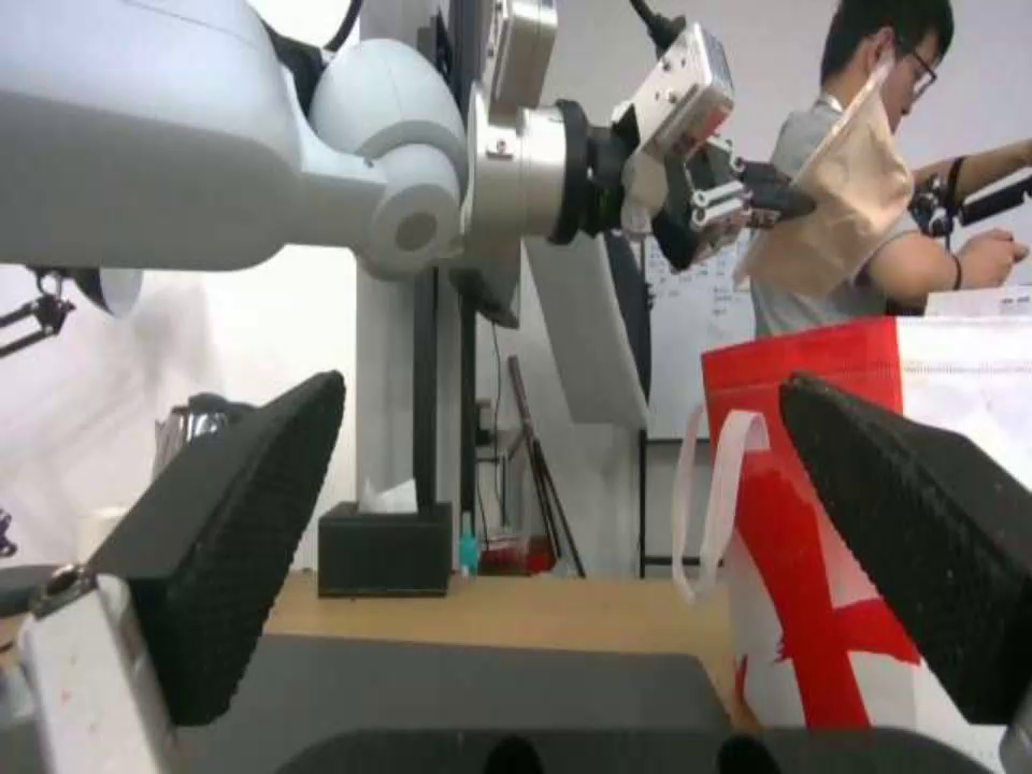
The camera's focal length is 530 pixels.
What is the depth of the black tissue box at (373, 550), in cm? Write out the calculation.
True span ≈ 20.6 cm
Endpoints: (318, 550), (452, 550)
Span in the image = 452 − 318 = 134 px
Distance = focal length × true span / span in the image = 530 × 20.6 / 134 = 81.5 cm
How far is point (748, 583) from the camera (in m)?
0.419
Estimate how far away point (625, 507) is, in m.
3.244
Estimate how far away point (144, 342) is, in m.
0.943
